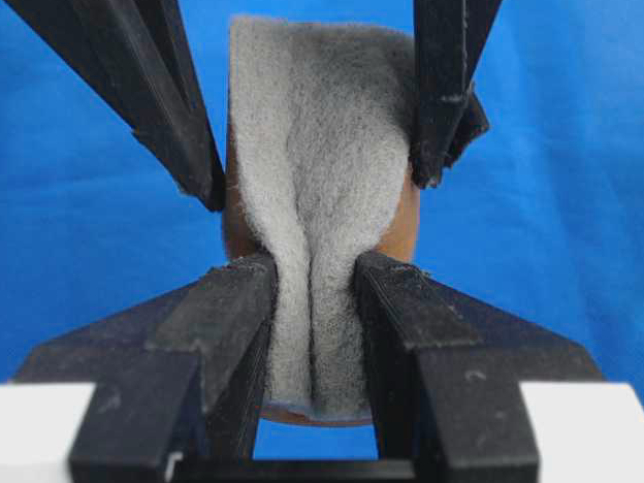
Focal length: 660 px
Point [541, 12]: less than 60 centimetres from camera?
Yes

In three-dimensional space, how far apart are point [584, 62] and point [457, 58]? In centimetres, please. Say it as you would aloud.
Twenty-two centimetres

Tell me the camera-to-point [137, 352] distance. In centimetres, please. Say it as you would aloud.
Eight centimetres

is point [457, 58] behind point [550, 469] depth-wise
Yes

